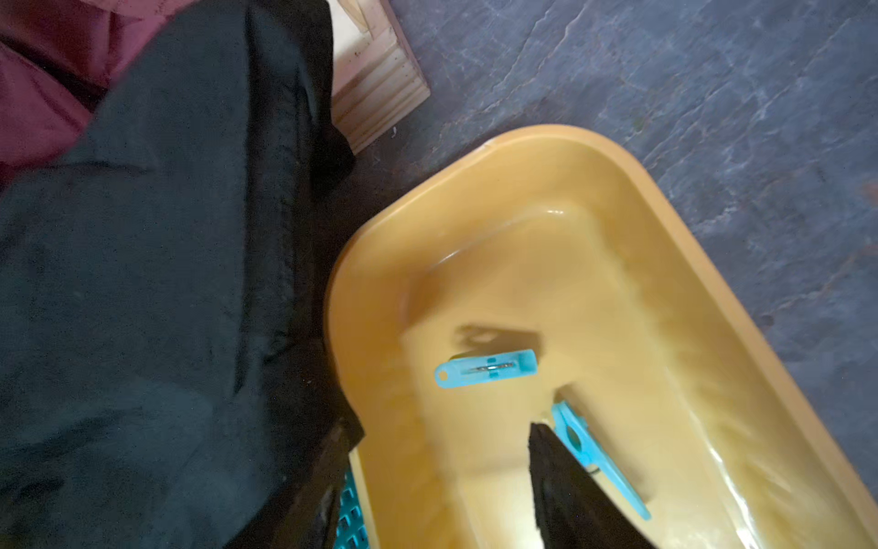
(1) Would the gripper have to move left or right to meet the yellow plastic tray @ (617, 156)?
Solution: right
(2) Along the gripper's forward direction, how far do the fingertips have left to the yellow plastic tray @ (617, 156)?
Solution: 6.4 cm
